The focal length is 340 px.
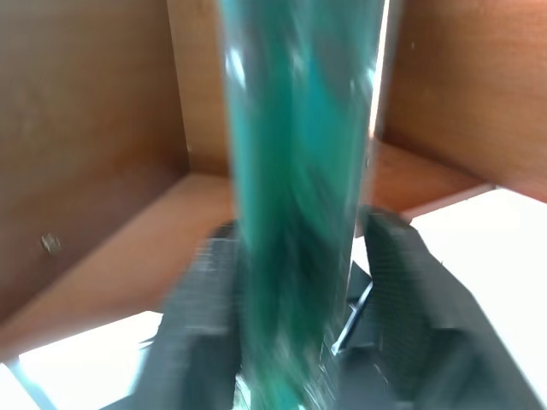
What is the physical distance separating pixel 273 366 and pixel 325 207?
4.4cm

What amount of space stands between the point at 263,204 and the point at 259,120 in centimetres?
1.6

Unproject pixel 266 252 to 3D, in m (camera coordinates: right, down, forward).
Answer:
(-0.002, 0.010, 0.072)

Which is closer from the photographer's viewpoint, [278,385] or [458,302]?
[458,302]

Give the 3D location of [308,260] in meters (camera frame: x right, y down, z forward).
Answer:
(0.008, 0.012, 0.074)

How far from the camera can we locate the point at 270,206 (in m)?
0.067

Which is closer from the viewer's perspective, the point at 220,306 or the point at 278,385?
the point at 220,306

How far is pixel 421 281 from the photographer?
65 millimetres

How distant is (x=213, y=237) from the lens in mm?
76

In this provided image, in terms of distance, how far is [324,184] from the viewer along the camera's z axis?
0.219 ft

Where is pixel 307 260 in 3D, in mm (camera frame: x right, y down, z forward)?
(7, 12, 74)

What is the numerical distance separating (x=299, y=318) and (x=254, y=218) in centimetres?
2.9

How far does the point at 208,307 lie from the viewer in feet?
0.199

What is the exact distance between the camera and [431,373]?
0.208 ft

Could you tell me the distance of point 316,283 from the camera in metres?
0.077

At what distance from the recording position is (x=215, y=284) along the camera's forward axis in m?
0.063

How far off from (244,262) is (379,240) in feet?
0.100

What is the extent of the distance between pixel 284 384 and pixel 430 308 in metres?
0.045

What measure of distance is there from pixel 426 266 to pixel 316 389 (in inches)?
1.76

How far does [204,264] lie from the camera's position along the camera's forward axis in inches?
2.62
